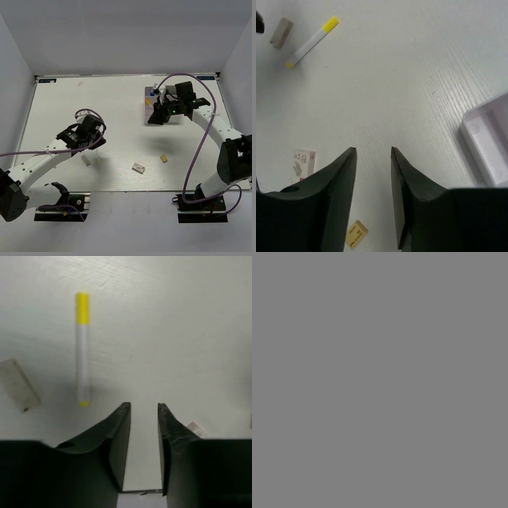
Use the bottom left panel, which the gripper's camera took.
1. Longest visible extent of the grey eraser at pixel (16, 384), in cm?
5.4 cm
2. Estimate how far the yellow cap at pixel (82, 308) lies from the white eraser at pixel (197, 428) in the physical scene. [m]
0.236 m
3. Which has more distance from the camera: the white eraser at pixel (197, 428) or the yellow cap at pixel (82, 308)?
the white eraser
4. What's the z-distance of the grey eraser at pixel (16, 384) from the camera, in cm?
20.3 cm
